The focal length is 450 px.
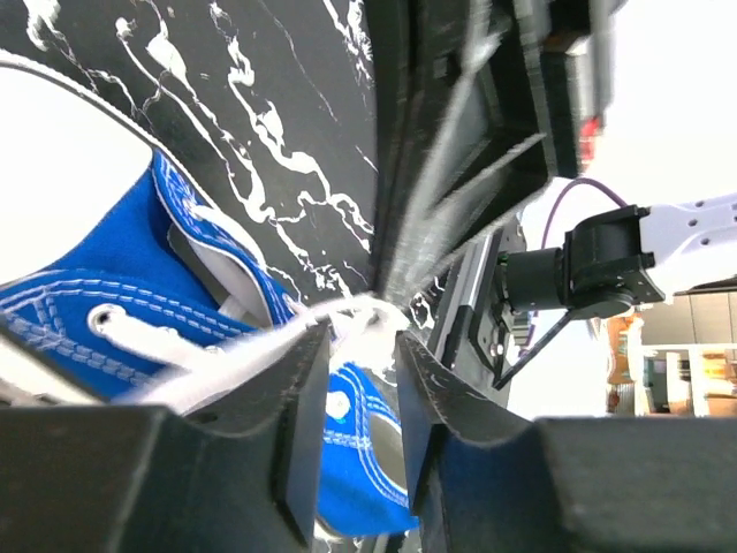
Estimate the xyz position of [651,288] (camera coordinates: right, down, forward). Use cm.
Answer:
(23.4, 0.7, 37.1)

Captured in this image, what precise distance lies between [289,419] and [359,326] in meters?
0.077

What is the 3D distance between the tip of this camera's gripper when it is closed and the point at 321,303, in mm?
117

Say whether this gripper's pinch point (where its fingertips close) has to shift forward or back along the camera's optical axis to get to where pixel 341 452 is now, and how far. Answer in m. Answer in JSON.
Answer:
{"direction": "forward", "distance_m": 0.024}

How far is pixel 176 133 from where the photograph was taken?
0.655 ft

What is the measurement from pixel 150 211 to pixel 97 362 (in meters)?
0.049

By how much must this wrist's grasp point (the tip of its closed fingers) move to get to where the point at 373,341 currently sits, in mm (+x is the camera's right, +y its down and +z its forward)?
(3, 2, 9)

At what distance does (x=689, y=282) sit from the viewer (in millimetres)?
356

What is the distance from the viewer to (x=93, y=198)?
0.419 feet

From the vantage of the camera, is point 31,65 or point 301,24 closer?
point 31,65

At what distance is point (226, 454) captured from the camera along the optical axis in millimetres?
45

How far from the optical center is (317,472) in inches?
4.57

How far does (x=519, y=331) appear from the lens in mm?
497

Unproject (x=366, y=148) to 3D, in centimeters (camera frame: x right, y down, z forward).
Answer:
(-0.2, -9.4, 31.9)

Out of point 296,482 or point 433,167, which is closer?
point 296,482

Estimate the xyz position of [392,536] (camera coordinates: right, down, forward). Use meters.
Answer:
(0.014, 0.169, 0.295)

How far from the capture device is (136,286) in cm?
12.8

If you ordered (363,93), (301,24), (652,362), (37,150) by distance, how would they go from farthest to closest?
1. (652,362)
2. (363,93)
3. (301,24)
4. (37,150)

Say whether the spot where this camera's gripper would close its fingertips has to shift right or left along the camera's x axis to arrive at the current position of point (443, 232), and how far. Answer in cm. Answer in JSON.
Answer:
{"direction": "right", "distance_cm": 2.8}

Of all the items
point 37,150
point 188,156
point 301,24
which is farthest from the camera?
point 301,24

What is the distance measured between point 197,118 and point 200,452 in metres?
0.200

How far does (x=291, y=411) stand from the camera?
0.263 feet

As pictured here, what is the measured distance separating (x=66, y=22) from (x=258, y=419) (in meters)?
0.180

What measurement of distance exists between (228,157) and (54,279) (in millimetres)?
121

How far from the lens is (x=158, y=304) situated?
0.432 ft

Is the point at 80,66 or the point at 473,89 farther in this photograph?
the point at 80,66
